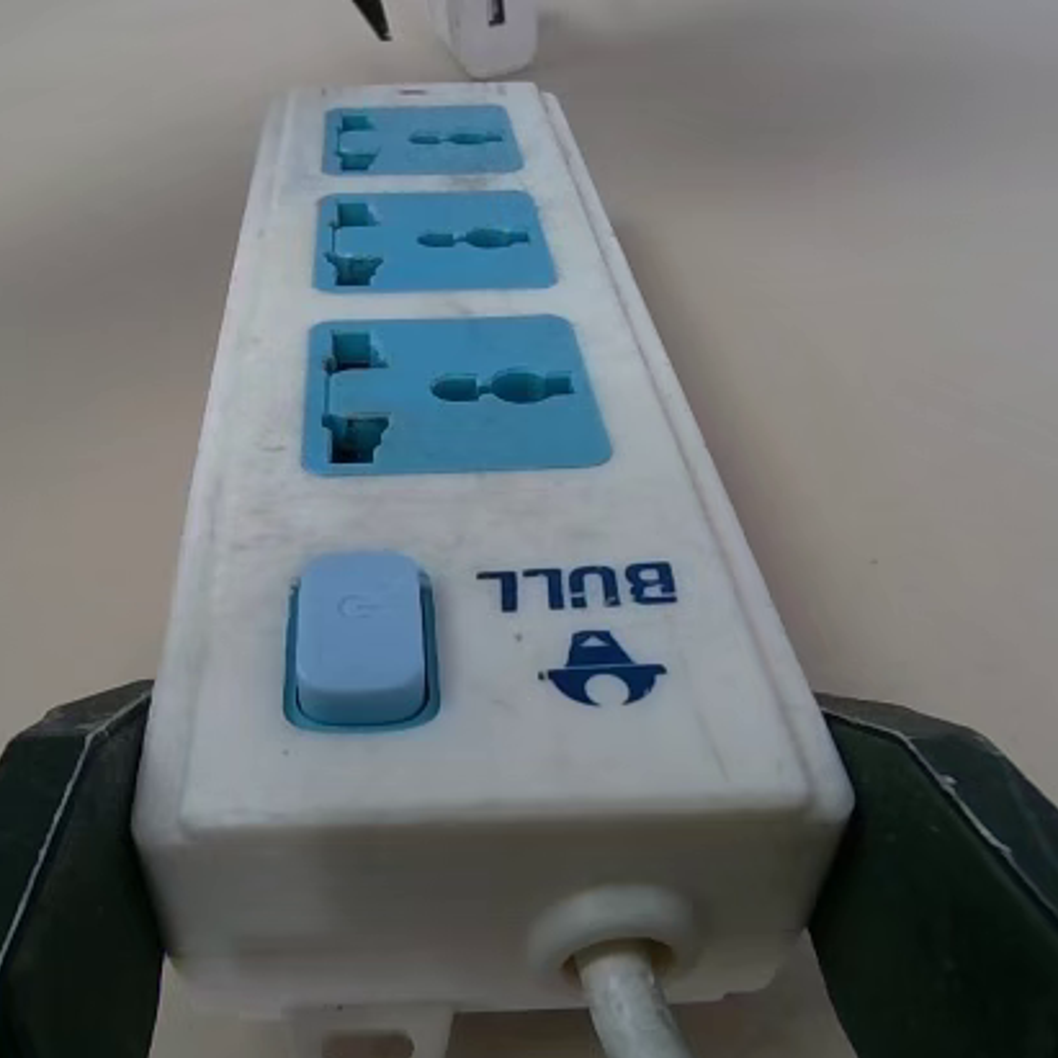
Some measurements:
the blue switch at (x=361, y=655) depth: 82 mm
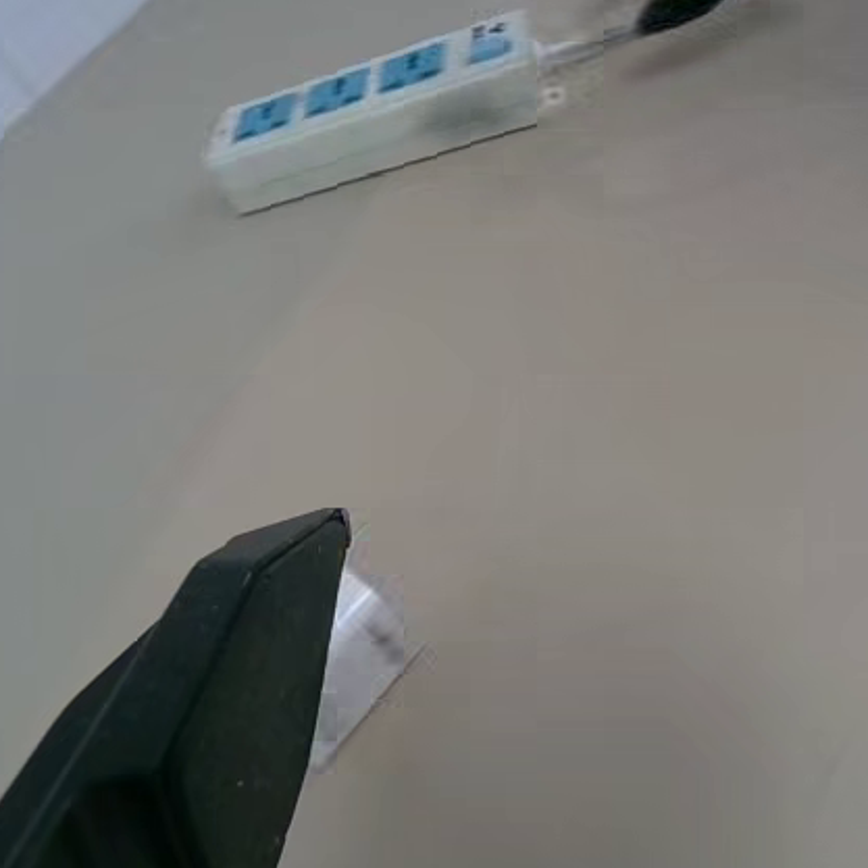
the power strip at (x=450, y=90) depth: 369 mm
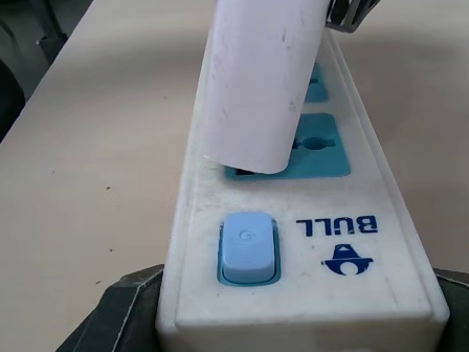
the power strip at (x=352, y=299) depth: 79 mm
